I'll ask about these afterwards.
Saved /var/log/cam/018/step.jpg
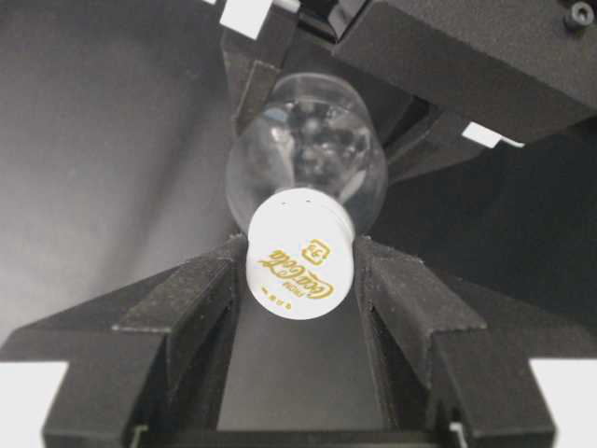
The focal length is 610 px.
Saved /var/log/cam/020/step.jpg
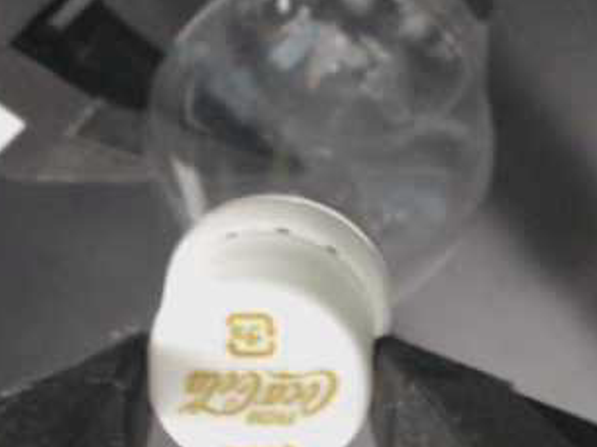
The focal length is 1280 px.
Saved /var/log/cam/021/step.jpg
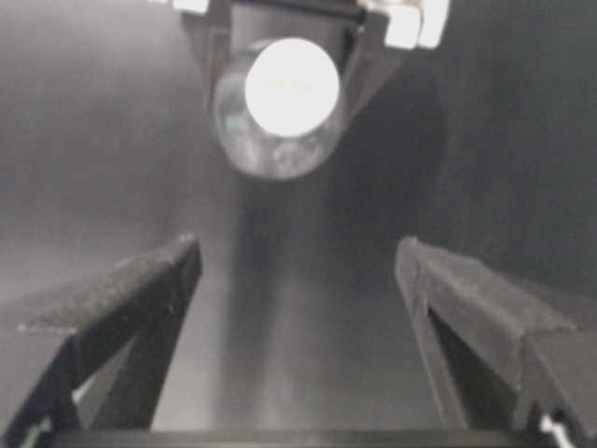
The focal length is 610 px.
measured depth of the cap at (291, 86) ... 22 cm.
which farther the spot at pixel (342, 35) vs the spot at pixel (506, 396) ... The spot at pixel (342, 35).
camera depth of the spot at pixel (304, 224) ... 38 cm.
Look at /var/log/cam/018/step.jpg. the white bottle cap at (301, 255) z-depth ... 15 cm.
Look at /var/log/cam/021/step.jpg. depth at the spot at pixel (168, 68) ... 37 cm.
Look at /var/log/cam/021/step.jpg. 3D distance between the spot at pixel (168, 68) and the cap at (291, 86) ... 17 cm.
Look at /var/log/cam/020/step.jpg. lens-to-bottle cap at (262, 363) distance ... 15 cm.
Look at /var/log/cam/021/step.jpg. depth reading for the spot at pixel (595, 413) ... 8 cm.
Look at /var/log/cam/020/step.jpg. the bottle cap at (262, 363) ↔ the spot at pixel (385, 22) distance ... 8 cm.
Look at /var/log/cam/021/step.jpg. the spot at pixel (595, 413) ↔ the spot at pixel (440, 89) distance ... 33 cm.
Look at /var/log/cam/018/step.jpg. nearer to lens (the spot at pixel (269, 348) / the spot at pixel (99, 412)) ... The spot at pixel (99, 412).
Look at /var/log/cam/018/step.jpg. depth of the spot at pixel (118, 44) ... 29 cm.
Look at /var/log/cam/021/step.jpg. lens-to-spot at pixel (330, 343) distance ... 38 cm.
